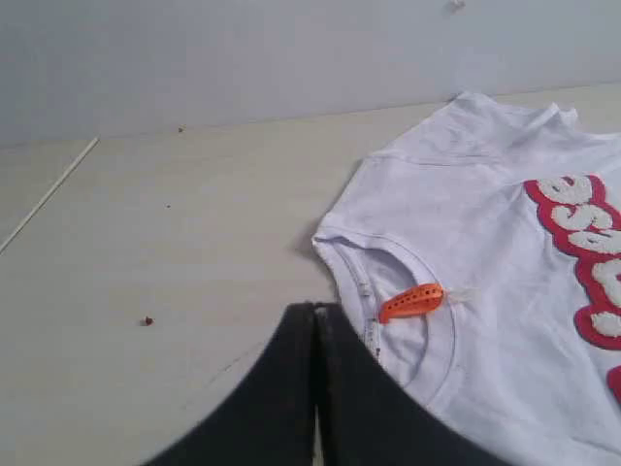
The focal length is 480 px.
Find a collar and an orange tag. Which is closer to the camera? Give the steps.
Collar: pixel (387, 256), depth ~ 40.7 cm
Orange tag: pixel (411, 302), depth ~ 34.5 cm
Comparison: 34.5 < 40.7
Answer: orange tag
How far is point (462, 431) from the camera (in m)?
0.28
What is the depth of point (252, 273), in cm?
41.6
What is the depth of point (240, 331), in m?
0.36
